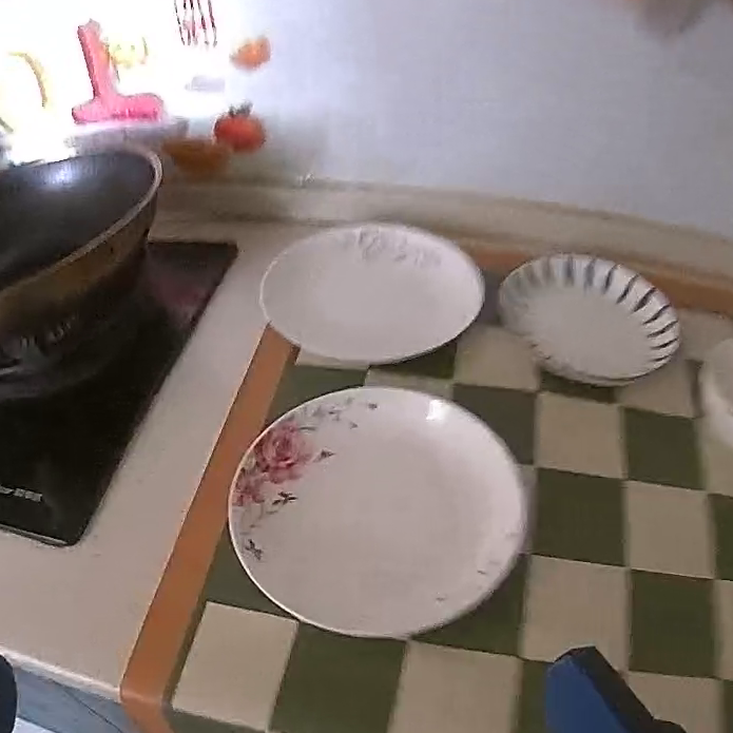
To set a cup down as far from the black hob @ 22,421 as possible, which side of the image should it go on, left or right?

right

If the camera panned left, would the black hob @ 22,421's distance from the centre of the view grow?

no

